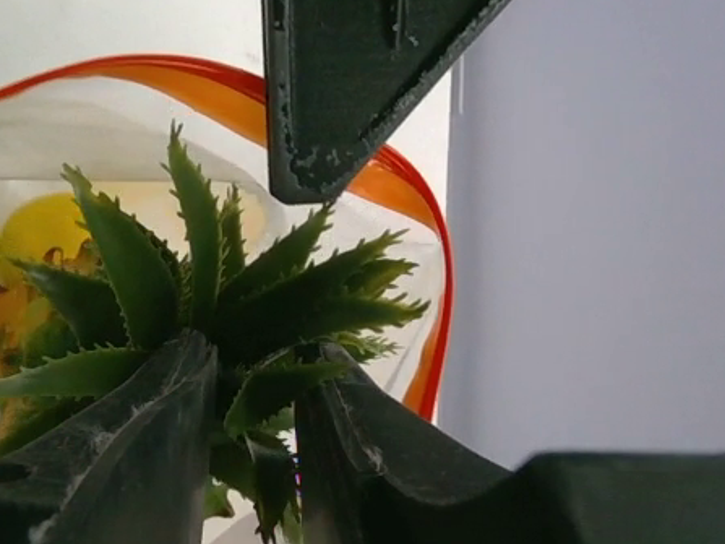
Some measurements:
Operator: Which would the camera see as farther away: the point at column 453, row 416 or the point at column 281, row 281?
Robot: The point at column 453, row 416.
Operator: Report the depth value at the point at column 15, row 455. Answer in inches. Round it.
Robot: ~3in.
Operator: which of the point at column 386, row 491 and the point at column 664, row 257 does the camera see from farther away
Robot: The point at column 664, row 257.
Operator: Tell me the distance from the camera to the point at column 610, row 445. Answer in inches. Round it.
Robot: ~24in.
